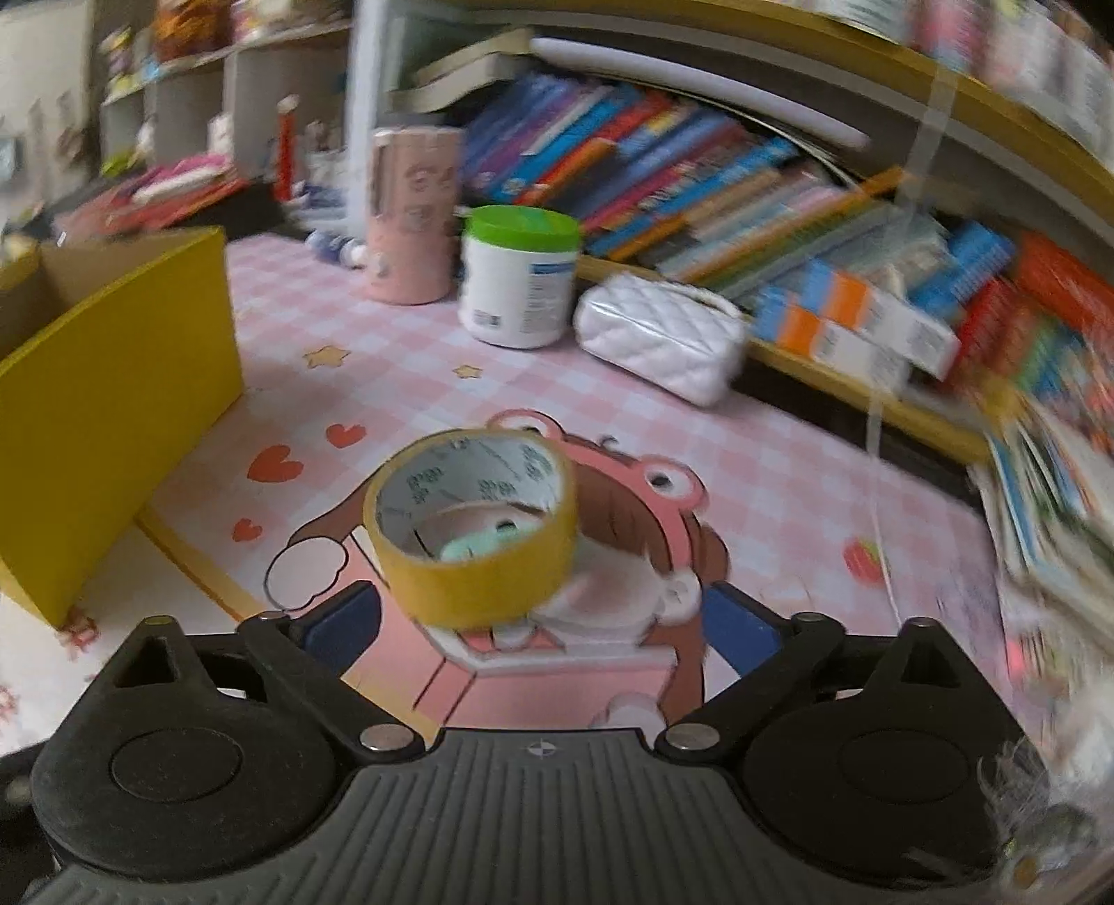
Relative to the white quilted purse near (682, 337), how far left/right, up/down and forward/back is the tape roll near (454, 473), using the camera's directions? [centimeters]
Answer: left 14.4 cm, down 9.4 cm, back 10.4 cm
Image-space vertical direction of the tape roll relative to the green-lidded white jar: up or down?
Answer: down
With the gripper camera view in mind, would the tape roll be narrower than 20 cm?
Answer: yes
